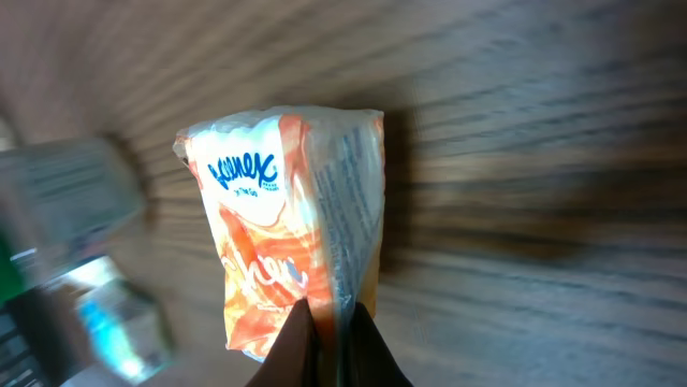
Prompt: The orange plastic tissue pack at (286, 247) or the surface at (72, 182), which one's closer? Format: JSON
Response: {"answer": "orange plastic tissue pack at (286, 247)"}

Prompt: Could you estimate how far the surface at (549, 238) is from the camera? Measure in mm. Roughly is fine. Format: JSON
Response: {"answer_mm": 83}

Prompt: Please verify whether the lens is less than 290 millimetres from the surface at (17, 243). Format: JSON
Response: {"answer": true}

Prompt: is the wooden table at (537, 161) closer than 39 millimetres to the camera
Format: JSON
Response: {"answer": false}

